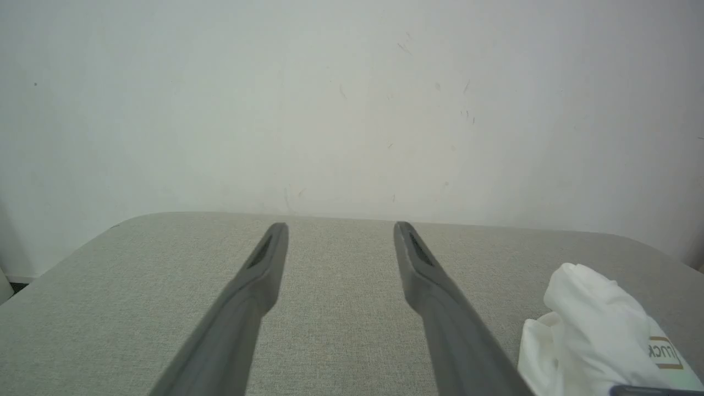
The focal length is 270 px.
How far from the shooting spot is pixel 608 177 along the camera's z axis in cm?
66.5

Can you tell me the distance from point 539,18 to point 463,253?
50.0cm

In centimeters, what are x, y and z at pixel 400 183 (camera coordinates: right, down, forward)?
(12.2, -2.2, 64.8)

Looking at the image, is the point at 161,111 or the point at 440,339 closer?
the point at 440,339

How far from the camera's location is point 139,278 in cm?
32.3

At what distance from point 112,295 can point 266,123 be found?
0.395m

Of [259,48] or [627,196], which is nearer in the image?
[259,48]

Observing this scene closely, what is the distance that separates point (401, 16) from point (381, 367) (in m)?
0.565

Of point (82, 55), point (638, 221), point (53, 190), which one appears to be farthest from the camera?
point (638, 221)

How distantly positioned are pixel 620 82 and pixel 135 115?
3.480 ft

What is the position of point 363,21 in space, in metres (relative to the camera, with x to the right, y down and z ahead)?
(0.027, -0.326, 0.507)

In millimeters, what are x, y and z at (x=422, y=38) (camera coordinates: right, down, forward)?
(143, -304, 523)

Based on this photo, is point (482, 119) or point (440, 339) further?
point (482, 119)

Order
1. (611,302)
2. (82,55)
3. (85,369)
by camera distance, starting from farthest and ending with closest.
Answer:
(82,55) > (85,369) > (611,302)

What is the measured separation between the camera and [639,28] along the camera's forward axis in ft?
1.726

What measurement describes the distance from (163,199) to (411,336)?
25.23 inches

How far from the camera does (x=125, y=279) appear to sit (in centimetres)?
32.0

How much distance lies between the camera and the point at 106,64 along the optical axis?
51.1 centimetres

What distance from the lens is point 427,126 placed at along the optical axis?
0.595 meters

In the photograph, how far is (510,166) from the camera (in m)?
0.642

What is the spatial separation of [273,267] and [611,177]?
2.986ft

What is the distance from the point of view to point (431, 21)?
0.513m

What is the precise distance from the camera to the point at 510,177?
0.654 meters
